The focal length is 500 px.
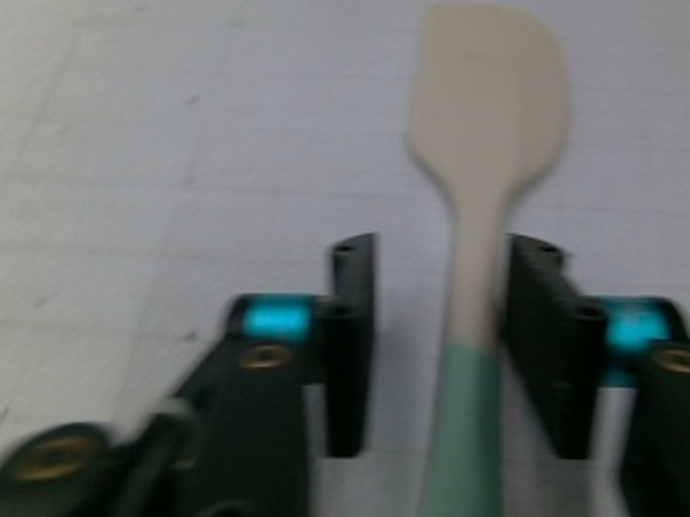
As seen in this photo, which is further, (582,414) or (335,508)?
(335,508)

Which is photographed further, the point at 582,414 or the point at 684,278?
the point at 684,278

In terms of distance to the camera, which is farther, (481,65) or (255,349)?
(481,65)

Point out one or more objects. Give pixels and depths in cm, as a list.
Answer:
- spatula (483,208): 11.9 cm

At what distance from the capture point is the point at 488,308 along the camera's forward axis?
94 mm

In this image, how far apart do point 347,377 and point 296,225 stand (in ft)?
0.18

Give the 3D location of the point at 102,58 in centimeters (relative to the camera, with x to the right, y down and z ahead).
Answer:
(-7.1, -5.9, 15.5)

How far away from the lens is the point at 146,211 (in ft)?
0.43

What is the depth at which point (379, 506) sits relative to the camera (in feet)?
0.31

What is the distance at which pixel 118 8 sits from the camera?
6.49 inches

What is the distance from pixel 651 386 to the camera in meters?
0.06

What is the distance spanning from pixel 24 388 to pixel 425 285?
8.9 cm

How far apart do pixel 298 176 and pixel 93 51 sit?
0.08 meters

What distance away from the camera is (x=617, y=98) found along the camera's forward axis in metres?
0.13

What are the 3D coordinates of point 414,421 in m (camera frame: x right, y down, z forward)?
(0.014, 0.033, 0.102)

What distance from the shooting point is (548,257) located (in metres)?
0.08

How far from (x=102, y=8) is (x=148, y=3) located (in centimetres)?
1.4

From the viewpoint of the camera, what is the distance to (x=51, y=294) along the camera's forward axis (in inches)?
4.84
